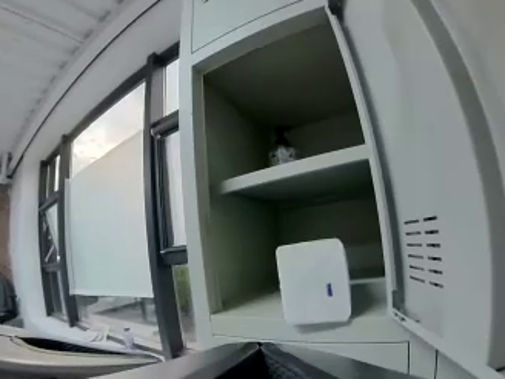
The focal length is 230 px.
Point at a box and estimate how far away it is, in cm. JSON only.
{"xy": [314, 282], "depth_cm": 24.5}
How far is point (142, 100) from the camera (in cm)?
159.7
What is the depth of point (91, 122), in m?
1.965
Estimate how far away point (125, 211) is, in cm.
156.6
